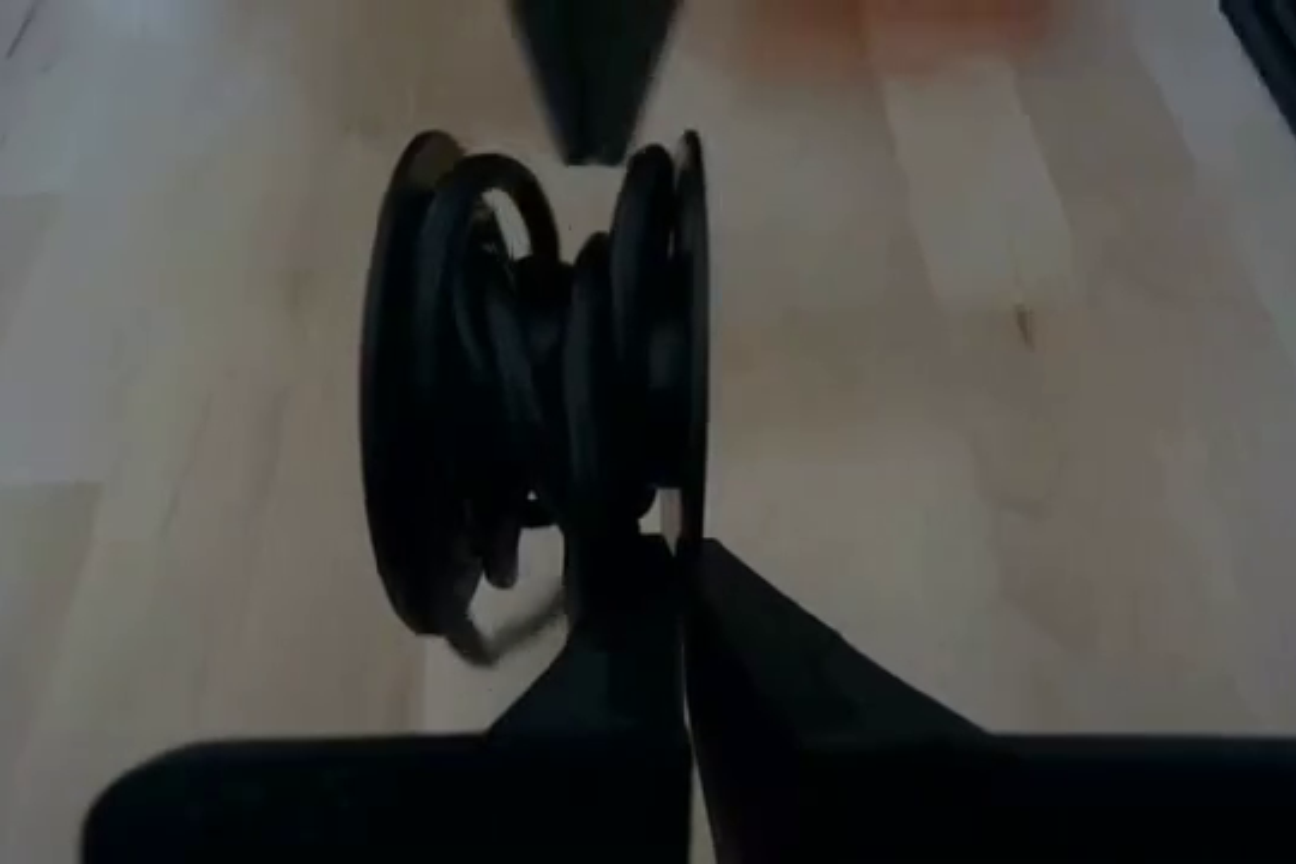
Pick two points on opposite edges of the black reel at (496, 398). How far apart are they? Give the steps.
Real span ≈ 4.4 cm
Opposite edges: (361, 398), (706, 398)
Apparent span = 706 - 361 = 345 px
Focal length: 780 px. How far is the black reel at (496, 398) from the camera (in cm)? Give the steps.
Distance from the camera = focal length · real span / apparent span = 780 · 4.4 / 345 = 9.9 cm
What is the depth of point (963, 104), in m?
0.244
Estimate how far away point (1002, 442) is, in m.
0.190
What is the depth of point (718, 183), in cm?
23.5
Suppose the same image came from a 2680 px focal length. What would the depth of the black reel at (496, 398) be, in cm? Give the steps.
Distance from the camera = focal length · real span / apparent span = 2680 · 4.4 / 345 = 34.2 cm
